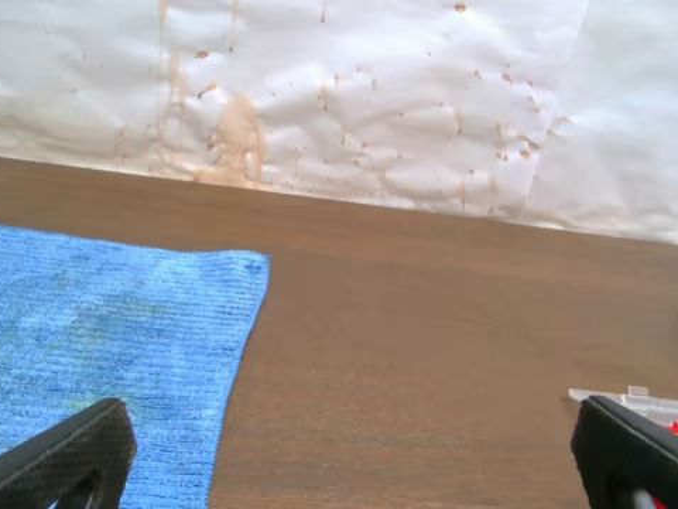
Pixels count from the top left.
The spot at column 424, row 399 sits 13.1 in from the camera.
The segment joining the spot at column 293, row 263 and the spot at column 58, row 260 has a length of 8.4 in.
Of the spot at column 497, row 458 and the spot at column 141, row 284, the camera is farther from the spot at column 141, row 284.
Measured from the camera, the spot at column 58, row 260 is 16.2 in away.
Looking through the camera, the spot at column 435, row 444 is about 11.8 in away.
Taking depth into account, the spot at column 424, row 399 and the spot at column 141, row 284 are 10.0 in apart.
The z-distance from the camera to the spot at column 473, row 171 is 23.8 in.
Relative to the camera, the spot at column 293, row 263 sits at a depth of 18.4 in.
